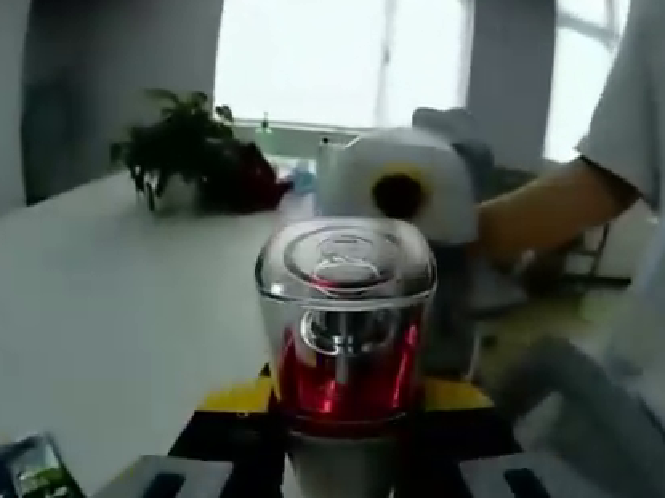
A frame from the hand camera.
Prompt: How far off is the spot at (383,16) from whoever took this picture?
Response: approximately 75.6 in

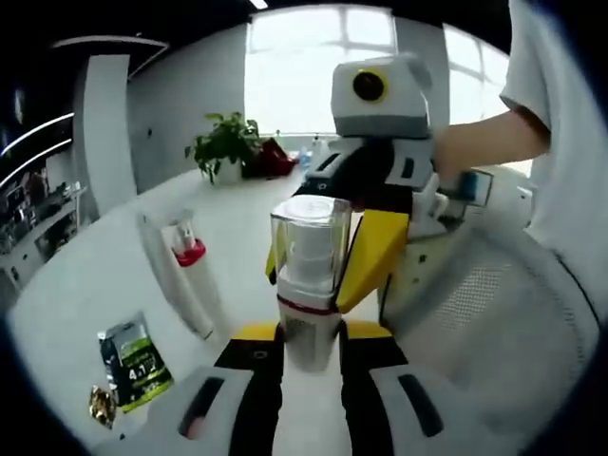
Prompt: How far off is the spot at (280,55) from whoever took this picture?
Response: approximately 66.7 in

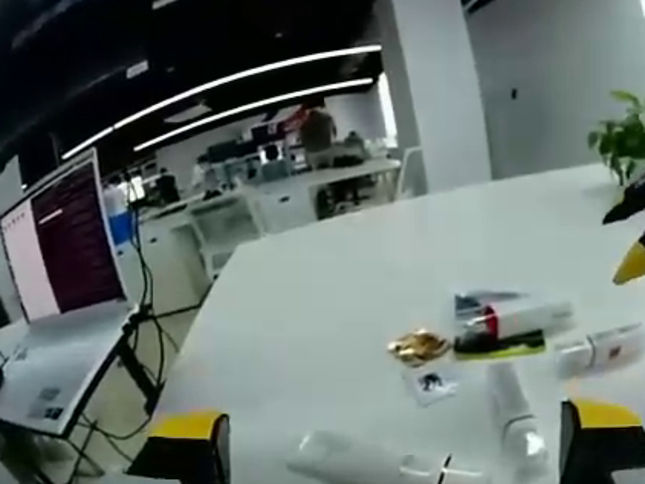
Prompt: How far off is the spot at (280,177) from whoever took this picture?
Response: approximately 159.5 in

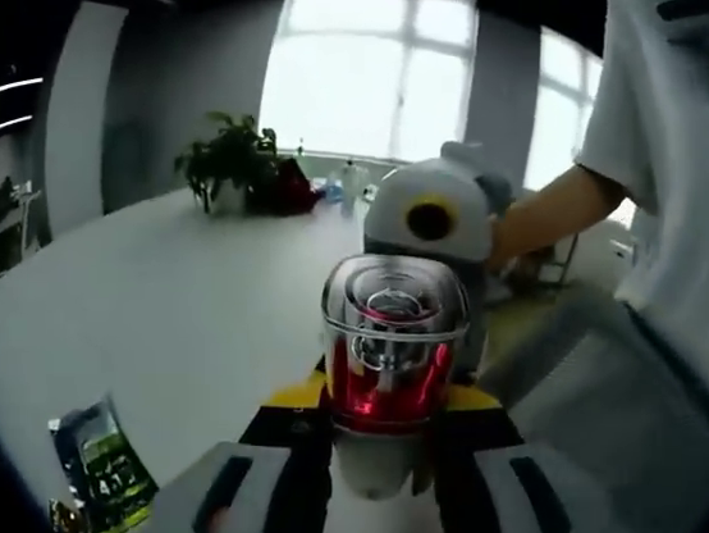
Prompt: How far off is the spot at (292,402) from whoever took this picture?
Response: approximately 3.7 in

